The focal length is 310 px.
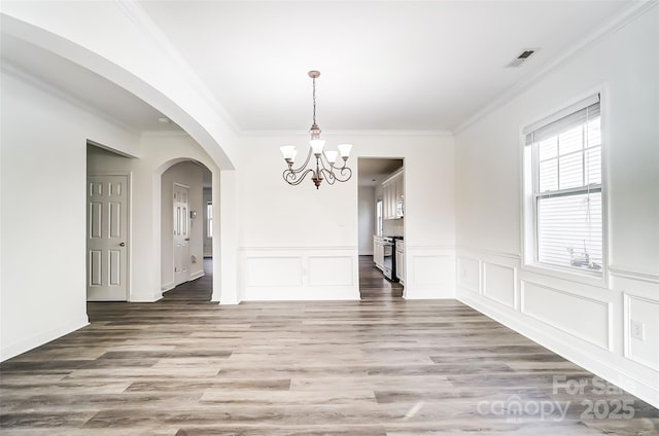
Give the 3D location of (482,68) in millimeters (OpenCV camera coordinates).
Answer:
(1531, -1500, 3061)

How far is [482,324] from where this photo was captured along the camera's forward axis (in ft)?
12.4

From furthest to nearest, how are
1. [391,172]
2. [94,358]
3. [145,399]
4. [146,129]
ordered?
[391,172] → [146,129] → [94,358] → [145,399]

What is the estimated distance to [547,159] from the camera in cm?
321

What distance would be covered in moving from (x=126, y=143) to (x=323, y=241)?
11.4 ft

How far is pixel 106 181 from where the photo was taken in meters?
5.12

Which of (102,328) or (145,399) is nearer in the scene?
(145,399)

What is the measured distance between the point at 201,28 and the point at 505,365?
12.4ft

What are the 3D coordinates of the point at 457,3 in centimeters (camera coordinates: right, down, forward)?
(90, -151, 214)

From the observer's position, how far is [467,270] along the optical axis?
4.77 meters

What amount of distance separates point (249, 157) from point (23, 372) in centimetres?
368

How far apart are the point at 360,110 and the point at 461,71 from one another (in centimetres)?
137

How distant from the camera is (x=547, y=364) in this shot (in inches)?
106

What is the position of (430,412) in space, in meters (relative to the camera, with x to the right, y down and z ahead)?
(0.67, 1.29, 2.03)

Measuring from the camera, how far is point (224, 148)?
4320 millimetres

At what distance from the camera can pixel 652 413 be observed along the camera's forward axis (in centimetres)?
200

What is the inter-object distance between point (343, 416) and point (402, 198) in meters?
5.73

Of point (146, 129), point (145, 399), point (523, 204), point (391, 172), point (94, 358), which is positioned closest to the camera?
point (145, 399)

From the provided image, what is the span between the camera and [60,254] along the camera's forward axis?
11.5 feet

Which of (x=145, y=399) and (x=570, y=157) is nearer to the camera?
(x=145, y=399)

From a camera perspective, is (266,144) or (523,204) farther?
(266,144)

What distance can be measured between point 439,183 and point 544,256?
88.4 inches

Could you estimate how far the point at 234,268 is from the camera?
488 cm
